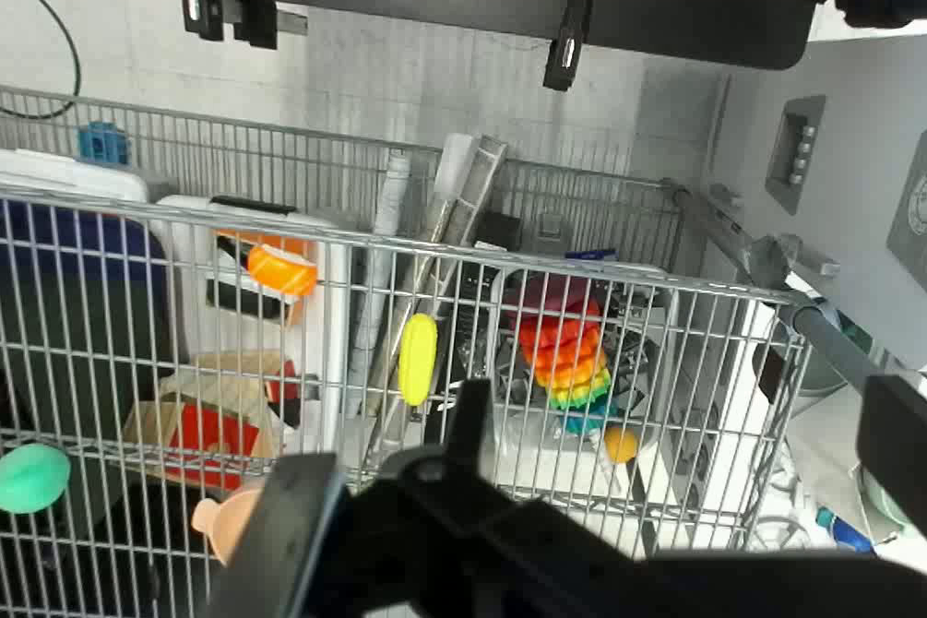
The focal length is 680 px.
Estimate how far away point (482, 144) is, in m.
1.102
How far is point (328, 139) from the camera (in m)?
1.215
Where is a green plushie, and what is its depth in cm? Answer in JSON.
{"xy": [29, 473], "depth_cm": 62.6}
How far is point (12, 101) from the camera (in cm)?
120.9
